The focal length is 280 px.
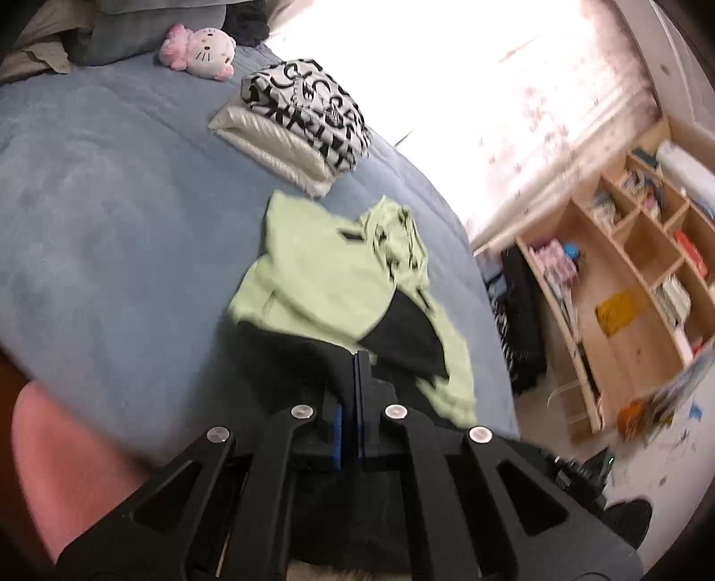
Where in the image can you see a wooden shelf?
(635, 286)

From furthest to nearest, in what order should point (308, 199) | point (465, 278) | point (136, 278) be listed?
1. point (465, 278)
2. point (308, 199)
3. point (136, 278)

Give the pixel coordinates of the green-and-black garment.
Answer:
[331, 286]

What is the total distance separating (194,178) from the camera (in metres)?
0.368

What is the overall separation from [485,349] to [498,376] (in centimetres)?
11.6

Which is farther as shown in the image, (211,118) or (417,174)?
(417,174)

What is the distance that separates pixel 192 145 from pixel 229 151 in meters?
0.086

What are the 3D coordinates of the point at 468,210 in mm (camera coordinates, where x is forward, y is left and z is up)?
(1740, -811, 520)

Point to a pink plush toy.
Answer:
(199, 48)

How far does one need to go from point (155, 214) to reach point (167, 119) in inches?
10.27

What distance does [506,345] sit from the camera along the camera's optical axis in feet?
4.666

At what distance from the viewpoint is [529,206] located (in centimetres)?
157.0

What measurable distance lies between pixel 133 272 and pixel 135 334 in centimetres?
7.5

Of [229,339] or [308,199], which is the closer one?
[229,339]

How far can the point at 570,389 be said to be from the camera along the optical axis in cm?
112.4

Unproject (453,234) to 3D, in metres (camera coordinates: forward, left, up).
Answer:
(1.294, -0.510, 0.252)

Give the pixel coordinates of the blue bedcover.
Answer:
(112,215)

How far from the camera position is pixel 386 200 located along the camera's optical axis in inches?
31.74

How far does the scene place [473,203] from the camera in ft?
5.585

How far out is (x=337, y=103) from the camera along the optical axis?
22.85 inches

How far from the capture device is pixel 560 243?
1.534 meters
